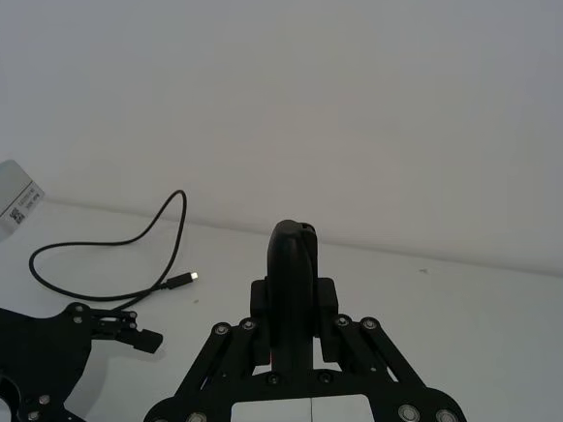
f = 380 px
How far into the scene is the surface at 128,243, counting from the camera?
About 46.1 centimeters
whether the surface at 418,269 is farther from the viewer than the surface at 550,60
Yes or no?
Yes
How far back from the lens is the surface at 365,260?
About 44.2 centimeters
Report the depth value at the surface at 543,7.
About 33.8 centimeters
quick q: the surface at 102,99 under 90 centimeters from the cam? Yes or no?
Yes
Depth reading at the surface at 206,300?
About 38.6 centimeters
